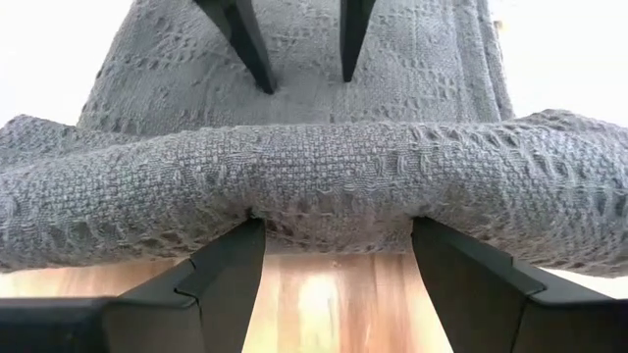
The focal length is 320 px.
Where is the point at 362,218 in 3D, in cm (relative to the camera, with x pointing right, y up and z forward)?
(1.4, -1.2, 9.7)

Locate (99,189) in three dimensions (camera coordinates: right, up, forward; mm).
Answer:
(-64, -4, 94)

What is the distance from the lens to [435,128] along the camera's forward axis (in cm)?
10.0

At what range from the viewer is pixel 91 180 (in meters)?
0.095

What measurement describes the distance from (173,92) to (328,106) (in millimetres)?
87

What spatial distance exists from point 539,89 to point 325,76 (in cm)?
14.9

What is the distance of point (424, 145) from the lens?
95 millimetres

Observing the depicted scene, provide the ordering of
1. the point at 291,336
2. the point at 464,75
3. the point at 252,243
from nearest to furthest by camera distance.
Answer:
the point at 252,243, the point at 291,336, the point at 464,75

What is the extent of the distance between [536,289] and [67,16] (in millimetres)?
257

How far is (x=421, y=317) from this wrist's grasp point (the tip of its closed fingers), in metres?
0.069

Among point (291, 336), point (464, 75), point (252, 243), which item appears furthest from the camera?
point (464, 75)

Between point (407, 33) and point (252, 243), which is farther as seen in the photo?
point (407, 33)

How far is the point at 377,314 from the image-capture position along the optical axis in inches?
5.62

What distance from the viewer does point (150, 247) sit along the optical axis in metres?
0.103

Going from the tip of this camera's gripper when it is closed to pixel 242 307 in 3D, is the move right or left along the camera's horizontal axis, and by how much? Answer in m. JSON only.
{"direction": "left", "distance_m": 0.029}

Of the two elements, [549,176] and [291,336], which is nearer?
[549,176]

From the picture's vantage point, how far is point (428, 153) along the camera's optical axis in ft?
0.307

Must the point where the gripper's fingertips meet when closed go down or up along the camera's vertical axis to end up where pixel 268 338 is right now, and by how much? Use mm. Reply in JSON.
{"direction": "down", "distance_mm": 48}

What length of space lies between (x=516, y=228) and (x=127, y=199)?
11.9 cm

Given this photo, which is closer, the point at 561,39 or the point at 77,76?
the point at 77,76

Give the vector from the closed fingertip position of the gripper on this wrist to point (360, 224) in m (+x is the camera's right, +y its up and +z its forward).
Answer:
(0.004, 0.004, -0.010)

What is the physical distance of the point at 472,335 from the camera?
0.242ft

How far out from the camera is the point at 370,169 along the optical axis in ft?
0.303

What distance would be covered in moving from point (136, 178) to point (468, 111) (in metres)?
0.178

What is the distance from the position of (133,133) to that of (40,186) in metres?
0.069

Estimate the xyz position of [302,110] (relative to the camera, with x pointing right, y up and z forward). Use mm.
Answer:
(-7, 38, 181)

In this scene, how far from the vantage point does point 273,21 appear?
0.208 m
